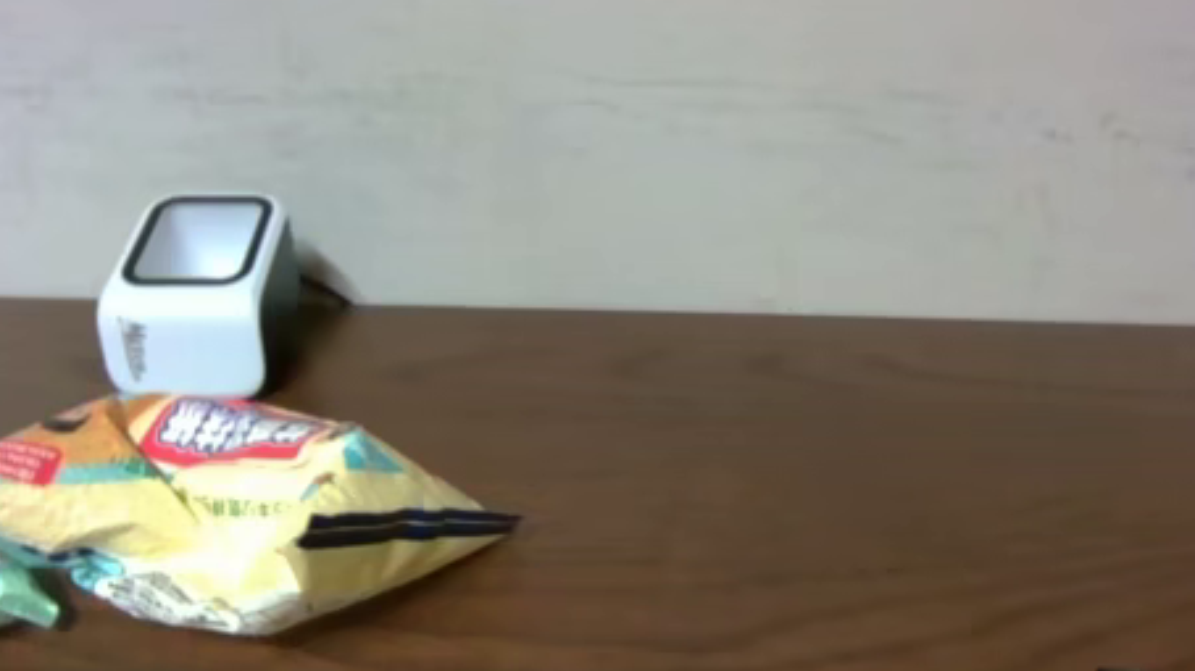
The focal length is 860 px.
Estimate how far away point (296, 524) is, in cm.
31.8
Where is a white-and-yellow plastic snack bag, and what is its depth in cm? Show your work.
Position in the image: (227, 514)
Edge pixels: (195, 628), (226, 401)
Span in pixels = sqrt((226 - 195)**2 + (628 - 401)**2) = 229 px
Real span ~ 9.5 cm
Distance from the camera = focal length * real span / span in pixels = 860 * 9.5 / 229 = 35.7 cm
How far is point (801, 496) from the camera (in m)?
0.423
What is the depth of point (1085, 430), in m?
0.484
